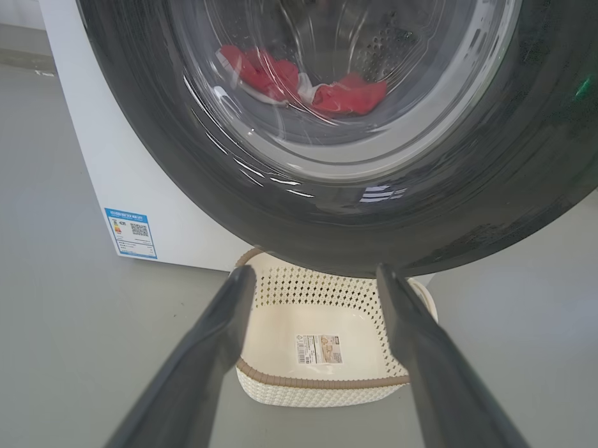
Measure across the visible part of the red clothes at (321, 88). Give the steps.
True size ≈ 19.1 cm
Edges: (232, 67), (378, 102)
Size in pixels = sqrt((378 - 232)^2 + (102 - 67)^2) = 150 px
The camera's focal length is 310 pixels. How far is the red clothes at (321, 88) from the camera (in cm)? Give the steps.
Distance = focal length * true size / size in pixels = 310 * 19.1 / 150 = 39.5 cm
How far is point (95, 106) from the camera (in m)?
0.376
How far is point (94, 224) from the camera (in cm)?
62.1
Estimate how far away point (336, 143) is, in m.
0.416
